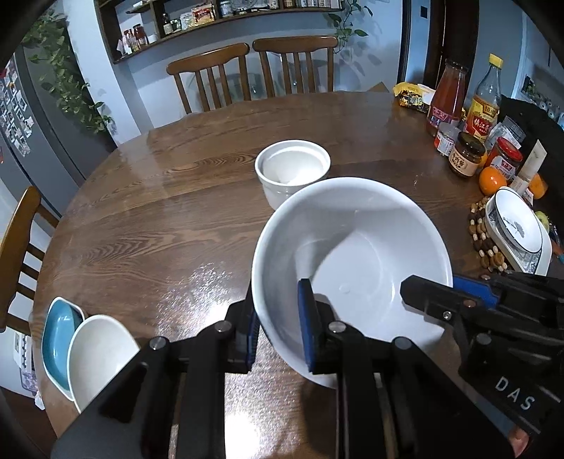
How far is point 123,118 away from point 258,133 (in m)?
1.162

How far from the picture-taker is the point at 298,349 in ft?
0.321

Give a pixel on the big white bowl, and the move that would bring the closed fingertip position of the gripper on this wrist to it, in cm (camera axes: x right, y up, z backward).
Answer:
(352, 254), offset (4.7, 1.8, -1.0)

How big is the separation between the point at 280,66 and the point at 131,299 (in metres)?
1.193

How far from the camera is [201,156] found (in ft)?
1.160

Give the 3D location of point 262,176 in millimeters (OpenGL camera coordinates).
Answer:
(-21, 55, -211)

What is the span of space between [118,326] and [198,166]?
0.278 metres

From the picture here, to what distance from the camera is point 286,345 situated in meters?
0.093

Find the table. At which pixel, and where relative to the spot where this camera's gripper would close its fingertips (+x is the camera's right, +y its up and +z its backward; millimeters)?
[158, 219], offset (-182, 51, -147)

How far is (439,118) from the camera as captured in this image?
11.72 inches

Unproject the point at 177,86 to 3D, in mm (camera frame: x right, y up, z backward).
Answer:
(-534, 726, -816)

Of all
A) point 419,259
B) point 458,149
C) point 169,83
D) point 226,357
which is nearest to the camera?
point 226,357

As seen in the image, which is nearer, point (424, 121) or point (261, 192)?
point (261, 192)

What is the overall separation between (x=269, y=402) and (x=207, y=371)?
0.142 m

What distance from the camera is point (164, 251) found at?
0.806ft

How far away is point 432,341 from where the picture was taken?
0.086 metres

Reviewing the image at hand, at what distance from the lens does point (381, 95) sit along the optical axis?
47.1 centimetres

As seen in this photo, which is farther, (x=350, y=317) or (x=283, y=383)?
(x=283, y=383)

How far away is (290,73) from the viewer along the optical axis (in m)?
0.936
